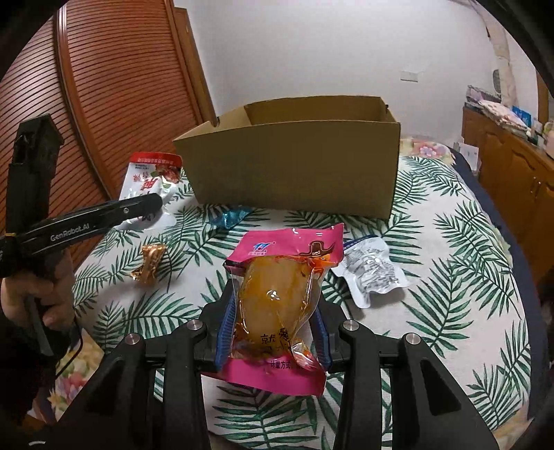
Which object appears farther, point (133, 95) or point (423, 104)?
point (423, 104)

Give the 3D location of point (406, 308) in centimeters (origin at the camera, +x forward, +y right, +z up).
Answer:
(15.3, 12.1, -7.1)

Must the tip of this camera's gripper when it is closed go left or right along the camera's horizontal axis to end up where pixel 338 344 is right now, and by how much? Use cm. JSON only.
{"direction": "right", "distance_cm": 2.5}

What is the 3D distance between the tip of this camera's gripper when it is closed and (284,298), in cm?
3.6

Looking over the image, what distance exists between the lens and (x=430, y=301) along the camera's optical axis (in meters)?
0.149

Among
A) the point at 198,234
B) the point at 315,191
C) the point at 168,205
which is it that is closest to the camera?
the point at 315,191

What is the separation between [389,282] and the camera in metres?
0.160

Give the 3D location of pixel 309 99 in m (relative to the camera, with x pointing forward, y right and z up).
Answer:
(0.375, 0.079, 0.268)

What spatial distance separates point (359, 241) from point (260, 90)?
6.772ft

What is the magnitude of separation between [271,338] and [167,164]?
0.643ft

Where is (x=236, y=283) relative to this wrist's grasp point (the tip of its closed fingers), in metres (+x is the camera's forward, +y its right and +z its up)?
(-0.017, -0.020, 0.007)

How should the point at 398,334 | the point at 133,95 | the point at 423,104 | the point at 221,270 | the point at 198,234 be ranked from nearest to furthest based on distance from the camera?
the point at 398,334
the point at 221,270
the point at 198,234
the point at 133,95
the point at 423,104

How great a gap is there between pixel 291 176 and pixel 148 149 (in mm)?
872

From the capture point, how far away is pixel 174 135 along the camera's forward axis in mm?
959

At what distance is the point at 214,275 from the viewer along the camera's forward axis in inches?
9.07

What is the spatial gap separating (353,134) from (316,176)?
0.069 metres

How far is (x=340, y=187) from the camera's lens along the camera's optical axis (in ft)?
0.784

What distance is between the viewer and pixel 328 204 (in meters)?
0.263

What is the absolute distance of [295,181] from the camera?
25.7cm

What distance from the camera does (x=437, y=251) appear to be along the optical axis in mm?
186

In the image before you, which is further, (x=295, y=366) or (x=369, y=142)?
(x=369, y=142)

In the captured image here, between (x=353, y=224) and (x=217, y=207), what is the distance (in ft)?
0.694

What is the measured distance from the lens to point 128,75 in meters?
0.600

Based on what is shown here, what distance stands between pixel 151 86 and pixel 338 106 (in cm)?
92.5

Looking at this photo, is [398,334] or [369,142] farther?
[369,142]

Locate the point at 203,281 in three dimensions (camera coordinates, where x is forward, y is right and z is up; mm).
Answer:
(226, -76, -58)

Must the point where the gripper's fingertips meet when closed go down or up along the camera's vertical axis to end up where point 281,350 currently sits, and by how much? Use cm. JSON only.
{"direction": "down", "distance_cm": 2.0}
